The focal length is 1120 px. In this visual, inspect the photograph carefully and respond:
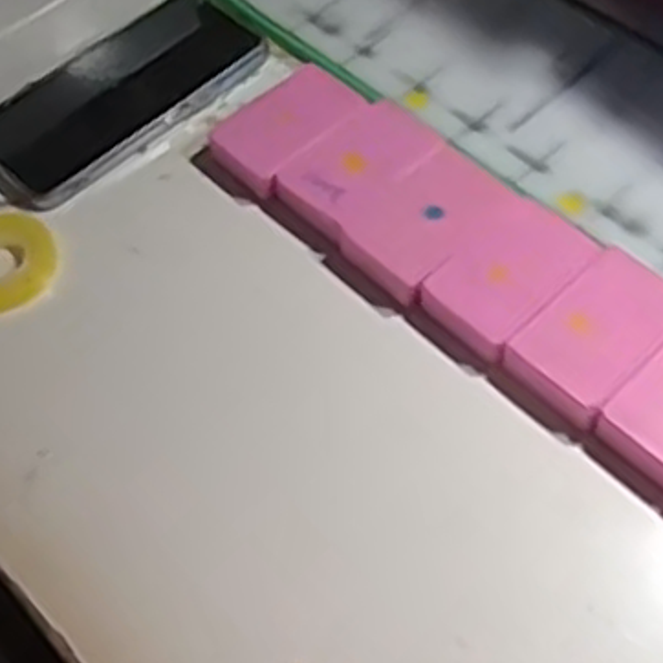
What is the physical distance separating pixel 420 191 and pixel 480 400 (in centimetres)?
9.6

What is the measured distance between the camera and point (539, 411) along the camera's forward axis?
17.25 inches

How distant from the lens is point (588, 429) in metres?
0.429

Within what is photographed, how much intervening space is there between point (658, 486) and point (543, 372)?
60 mm

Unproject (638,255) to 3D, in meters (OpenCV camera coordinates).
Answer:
(0.128, -0.032, 0.465)

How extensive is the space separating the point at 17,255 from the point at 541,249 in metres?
0.232

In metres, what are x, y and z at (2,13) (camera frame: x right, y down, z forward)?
(-0.159, -0.154, 0.529)

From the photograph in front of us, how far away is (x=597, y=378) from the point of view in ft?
1.416

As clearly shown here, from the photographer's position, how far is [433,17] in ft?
1.842

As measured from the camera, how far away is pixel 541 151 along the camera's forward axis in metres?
0.505

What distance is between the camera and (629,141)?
1.646ft

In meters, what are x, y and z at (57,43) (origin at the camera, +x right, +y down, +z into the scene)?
(-0.136, -0.144, 0.544)

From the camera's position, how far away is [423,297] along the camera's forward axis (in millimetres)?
461

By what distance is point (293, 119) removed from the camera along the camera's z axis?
20.10 inches

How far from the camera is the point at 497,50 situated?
1.783 ft
